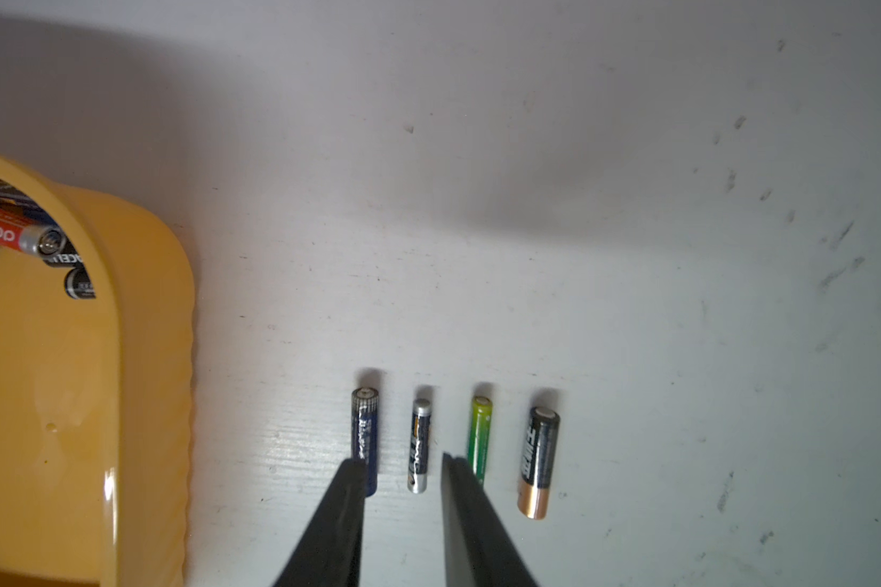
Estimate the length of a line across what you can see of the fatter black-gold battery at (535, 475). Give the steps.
Real size ≈ 5.2 cm
Opposite edges: (529, 517), (545, 408)
Apparent size = √((545 - 529)² + (517 - 408)²) = 110 px
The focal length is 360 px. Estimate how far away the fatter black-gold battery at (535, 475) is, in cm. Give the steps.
Distance = focal length · real size / apparent size = 360 · 5.2 / 110 = 17.0 cm
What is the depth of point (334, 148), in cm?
16.5
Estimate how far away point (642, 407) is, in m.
0.18
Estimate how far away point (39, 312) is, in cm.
17.2
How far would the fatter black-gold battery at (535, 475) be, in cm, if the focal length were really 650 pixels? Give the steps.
Distance = focal length · real size / apparent size = 650 · 5.2 / 110 = 30.7 cm
